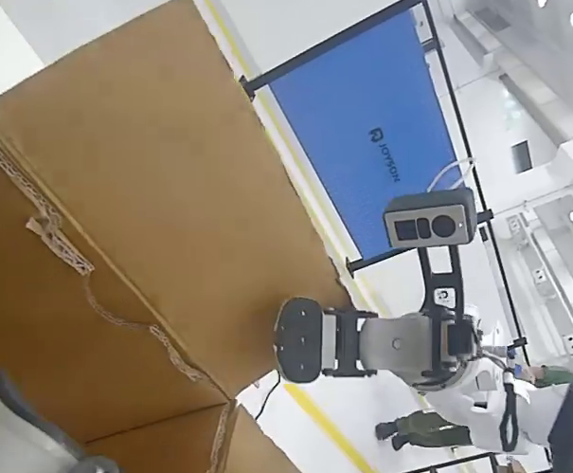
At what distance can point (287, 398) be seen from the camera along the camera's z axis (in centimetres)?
206.1

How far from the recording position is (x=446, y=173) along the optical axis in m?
3.07

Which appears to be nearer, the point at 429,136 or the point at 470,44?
the point at 429,136

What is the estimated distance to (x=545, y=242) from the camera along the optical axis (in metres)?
5.69

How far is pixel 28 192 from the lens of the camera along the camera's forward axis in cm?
26.2

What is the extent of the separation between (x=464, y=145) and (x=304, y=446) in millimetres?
2118

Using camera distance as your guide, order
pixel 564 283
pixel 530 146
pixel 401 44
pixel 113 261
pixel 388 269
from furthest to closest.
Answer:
pixel 530 146
pixel 564 283
pixel 388 269
pixel 401 44
pixel 113 261

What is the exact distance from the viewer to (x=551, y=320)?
5.07m

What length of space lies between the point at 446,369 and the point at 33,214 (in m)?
0.26

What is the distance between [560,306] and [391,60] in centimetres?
403.6

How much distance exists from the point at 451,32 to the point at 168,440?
7.43 metres

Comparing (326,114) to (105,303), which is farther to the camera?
(326,114)

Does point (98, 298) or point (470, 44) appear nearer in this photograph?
point (98, 298)

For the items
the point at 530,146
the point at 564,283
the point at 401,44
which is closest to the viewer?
the point at 401,44

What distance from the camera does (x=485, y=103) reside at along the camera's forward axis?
6.40m

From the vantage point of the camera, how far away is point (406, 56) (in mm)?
2735

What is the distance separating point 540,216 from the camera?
234.71 inches

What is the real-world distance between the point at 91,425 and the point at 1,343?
0.09 meters

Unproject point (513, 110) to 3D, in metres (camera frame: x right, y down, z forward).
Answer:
(3.155, -1.785, 6.418)

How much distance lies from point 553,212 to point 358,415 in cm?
479.1

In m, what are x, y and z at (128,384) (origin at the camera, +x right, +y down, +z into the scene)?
(-0.114, 0.104, 0.327)

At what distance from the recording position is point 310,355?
30.2cm

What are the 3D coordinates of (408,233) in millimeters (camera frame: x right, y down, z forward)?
(94, -3, 351)
